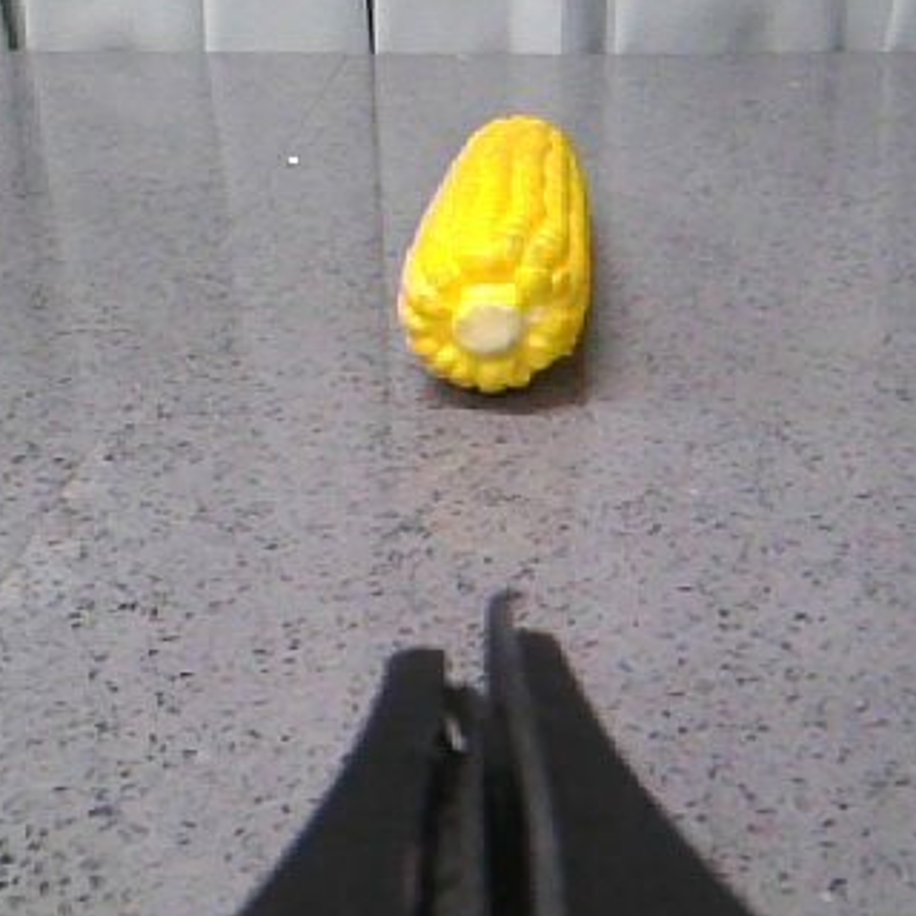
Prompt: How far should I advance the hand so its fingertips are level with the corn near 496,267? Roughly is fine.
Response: 24 cm

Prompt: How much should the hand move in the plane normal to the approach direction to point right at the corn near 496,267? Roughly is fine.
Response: 1 cm right; 3 cm down

